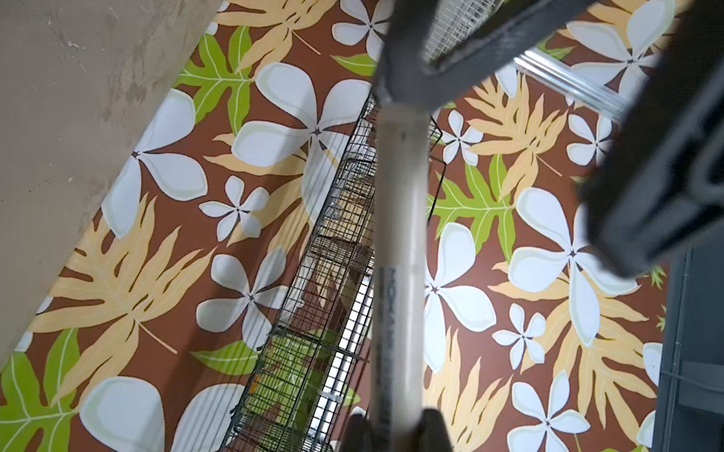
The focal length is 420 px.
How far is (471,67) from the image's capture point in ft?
0.354

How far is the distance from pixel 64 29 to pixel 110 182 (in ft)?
0.778

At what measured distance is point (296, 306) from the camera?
637mm

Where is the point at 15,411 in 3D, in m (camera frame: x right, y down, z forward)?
(-0.425, 0.213, 0.558)

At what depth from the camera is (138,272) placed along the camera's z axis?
2.019 feet

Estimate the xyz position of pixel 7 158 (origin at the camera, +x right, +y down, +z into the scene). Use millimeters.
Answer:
(-312, -57, 387)

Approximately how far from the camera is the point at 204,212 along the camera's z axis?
0.649m

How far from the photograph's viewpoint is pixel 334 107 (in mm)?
724

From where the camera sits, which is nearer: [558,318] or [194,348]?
[194,348]

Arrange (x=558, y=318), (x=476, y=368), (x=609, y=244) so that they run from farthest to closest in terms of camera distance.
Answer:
(x=558, y=318) > (x=476, y=368) > (x=609, y=244)

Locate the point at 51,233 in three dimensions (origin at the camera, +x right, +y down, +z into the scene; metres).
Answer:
(-0.353, 0.006, 0.502)

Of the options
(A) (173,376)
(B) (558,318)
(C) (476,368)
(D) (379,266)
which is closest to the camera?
(D) (379,266)

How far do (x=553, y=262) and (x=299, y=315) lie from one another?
45.4 cm

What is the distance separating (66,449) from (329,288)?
0.372 m

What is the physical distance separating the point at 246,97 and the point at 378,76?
0.646 meters

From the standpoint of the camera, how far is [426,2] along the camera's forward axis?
0.097m

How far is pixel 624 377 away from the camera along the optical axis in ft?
2.379

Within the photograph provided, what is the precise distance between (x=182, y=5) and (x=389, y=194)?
599mm

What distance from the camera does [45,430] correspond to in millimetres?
560

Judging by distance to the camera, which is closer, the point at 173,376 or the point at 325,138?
the point at 173,376

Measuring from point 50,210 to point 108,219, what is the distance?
14.2 cm

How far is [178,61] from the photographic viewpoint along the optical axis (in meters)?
0.615

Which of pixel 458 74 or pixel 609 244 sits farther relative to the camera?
pixel 458 74
